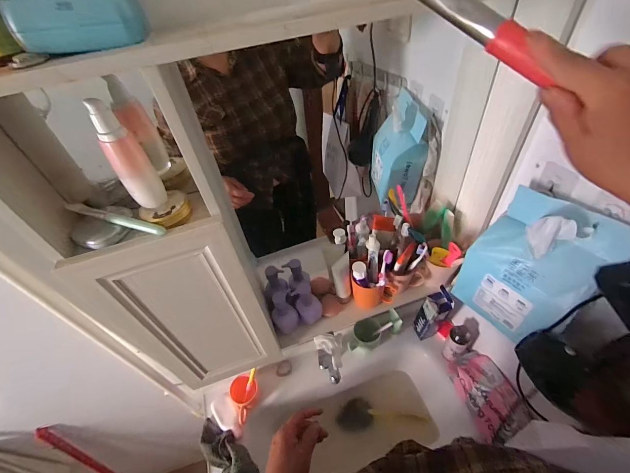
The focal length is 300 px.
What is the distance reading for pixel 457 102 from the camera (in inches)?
24.44

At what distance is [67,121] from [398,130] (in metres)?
0.685

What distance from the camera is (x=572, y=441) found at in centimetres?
49.9

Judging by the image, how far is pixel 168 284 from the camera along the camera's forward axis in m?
0.479

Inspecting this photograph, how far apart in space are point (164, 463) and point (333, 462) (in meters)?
0.896

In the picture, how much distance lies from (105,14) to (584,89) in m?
0.403

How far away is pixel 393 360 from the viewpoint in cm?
97.5

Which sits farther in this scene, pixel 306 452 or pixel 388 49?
pixel 388 49

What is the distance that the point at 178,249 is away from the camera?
0.423m

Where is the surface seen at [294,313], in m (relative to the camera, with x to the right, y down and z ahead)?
(-0.051, 0.189, 0.733)

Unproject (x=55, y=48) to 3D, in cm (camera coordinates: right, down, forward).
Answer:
(-24.9, -18.0, 28.7)

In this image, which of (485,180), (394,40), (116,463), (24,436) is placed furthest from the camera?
(116,463)

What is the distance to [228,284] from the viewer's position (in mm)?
501

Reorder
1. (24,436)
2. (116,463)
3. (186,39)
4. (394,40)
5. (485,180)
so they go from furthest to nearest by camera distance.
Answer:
(116,463) > (24,436) > (394,40) > (485,180) > (186,39)

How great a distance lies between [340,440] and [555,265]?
0.813 meters

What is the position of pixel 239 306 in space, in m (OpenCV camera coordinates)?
(-0.139, 0.128, 0.547)

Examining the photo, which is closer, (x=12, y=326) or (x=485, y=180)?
(x=485, y=180)

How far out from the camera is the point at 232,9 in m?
0.356

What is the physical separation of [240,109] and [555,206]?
0.772 meters

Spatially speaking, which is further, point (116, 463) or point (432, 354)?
point (116, 463)

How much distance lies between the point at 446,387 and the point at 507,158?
69.3 centimetres

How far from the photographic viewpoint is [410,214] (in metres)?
0.882

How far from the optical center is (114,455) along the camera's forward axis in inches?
48.80
